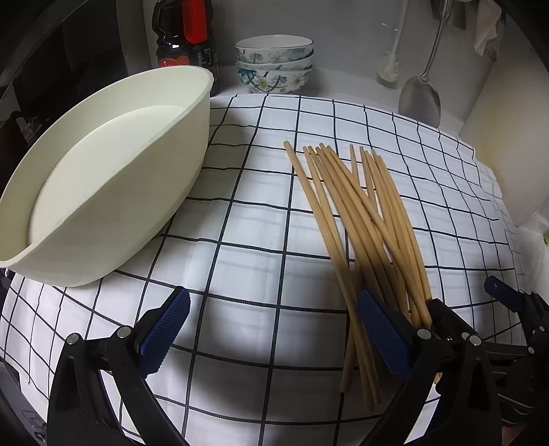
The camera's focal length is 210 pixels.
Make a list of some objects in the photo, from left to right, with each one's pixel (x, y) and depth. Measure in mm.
- floral ceramic bowl: [275, 81]; 241 mm
- floral ceramic bowl: [305, 63]; 228 mm
- wooden chopstick: [325, 205]; 171 mm
- wooden chopstick: [357, 276]; 142 mm
- wooden chopstick: [366, 364]; 107 mm
- wooden chopstick: [367, 269]; 141 mm
- wooden chopstick: [369, 164]; 207 mm
- wooden chopstick: [370, 186]; 189 mm
- wooden chopstick: [382, 268]; 143 mm
- wooden chopstick: [404, 243]; 155 mm
- metal spatula: [419, 100]; 238 mm
- wooden chopstick: [425, 285]; 135 mm

